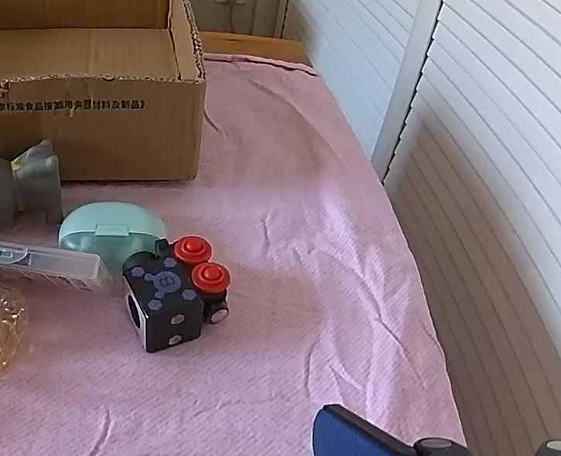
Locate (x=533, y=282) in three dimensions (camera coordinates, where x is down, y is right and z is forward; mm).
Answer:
(44, 238, 498)

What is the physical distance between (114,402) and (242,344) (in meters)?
0.073

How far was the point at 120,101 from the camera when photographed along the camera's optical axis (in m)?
0.318

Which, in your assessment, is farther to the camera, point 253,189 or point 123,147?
point 253,189

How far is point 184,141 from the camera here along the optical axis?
34.7 centimetres

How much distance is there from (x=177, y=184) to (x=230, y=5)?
1.197 meters

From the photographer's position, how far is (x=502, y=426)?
0.518 metres

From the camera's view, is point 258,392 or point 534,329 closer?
point 258,392

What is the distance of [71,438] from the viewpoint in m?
0.227

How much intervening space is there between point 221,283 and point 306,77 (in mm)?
308

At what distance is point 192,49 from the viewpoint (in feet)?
1.193

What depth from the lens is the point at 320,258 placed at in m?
0.346

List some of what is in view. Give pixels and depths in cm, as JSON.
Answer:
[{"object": "mint case", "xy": [110, 228], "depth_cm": 29.9}, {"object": "black cube toy", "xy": [176, 294], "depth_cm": 26.7}]

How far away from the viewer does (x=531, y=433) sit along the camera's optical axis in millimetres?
474

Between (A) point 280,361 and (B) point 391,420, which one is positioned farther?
(A) point 280,361

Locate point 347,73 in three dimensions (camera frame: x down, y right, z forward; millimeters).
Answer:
(-281, 131, 1039)

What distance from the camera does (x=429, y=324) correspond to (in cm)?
32.5

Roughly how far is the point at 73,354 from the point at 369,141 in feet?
2.504
